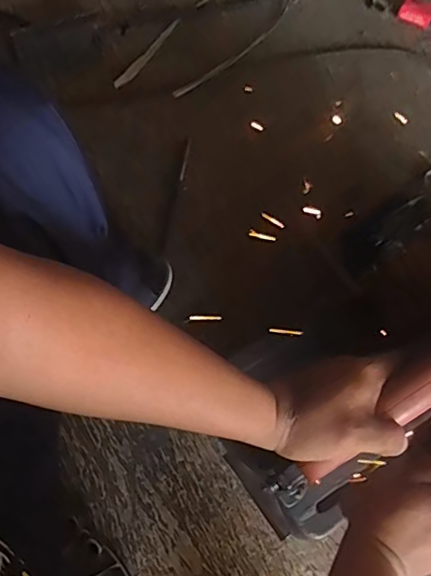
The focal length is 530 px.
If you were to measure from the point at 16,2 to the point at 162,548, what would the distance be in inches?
34.80

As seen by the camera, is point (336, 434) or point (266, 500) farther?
point (266, 500)

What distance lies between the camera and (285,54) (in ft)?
3.105

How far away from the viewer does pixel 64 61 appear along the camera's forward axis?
0.840 metres

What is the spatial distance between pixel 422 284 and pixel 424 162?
0.473 metres

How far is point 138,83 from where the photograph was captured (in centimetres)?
88.6

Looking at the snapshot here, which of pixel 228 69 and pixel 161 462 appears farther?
pixel 228 69

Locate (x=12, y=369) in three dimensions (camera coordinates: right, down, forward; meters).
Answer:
(-0.100, 0.040, 0.251)

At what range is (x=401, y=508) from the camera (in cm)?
40.6

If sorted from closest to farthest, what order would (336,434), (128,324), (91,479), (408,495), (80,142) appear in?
(128,324), (336,434), (408,495), (91,479), (80,142)

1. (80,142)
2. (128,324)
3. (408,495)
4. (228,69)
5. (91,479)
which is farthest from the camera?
(228,69)

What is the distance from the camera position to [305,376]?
405 mm

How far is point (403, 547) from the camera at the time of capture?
40.2 cm

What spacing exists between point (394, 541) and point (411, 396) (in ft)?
0.384

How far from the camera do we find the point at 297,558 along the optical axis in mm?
678

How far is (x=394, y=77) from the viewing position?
3.103 feet

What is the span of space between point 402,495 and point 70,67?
2.449 ft

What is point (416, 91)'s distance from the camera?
3.113 feet

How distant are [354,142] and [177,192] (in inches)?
11.53

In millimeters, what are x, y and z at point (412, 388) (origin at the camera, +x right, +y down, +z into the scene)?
(138, 73, 390)

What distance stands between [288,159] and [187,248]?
21.0cm

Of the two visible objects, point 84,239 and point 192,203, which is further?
point 192,203

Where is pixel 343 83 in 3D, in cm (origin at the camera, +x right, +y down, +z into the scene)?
(19.3, -31.0, 93.4)
